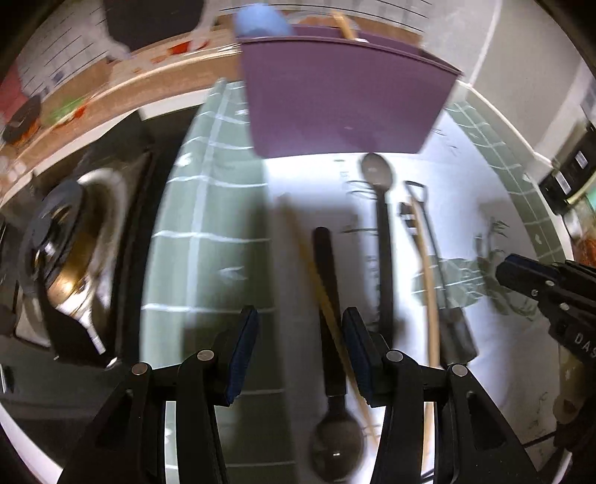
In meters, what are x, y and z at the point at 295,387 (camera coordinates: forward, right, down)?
(0.110, -0.002, 0.074)

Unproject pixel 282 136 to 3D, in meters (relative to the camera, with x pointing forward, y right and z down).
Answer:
(0.165, -0.014, -0.091)

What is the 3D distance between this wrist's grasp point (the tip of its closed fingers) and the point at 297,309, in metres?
0.002

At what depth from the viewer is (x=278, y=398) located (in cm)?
10.6

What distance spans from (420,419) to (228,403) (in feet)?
0.200

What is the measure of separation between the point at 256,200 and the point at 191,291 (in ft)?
0.262

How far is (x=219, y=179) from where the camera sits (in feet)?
0.534

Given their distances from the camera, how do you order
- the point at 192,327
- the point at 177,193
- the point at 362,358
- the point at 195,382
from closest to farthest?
the point at 195,382
the point at 362,358
the point at 192,327
the point at 177,193

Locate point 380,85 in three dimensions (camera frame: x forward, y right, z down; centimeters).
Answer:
(13.0, 6.1, -12.4)

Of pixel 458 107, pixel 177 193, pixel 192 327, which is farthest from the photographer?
pixel 458 107

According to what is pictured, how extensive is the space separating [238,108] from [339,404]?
28.9 centimetres

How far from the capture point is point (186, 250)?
0.424 feet

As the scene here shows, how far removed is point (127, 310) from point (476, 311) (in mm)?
249

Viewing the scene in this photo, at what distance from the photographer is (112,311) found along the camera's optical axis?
0.356 ft

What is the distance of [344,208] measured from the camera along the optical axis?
0.165 meters

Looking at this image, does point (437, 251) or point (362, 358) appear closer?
point (362, 358)

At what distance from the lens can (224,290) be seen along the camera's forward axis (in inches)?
5.07

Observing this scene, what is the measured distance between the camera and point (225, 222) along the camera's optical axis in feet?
0.487

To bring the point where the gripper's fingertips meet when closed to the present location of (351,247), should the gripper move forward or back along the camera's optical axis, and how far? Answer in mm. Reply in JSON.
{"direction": "forward", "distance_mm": 20}

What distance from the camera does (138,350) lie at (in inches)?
4.16

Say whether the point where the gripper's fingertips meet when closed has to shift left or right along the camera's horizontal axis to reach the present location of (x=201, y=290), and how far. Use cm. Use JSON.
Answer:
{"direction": "left", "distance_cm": 5.6}

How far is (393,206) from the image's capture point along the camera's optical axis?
0.169m

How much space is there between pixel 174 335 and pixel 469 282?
0.681 ft

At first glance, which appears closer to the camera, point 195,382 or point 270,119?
point 195,382

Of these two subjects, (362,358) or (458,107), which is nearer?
(362,358)

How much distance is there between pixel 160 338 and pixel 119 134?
0.175m

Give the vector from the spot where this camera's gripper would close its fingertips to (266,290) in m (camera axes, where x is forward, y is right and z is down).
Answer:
(0.005, -0.019, -0.012)
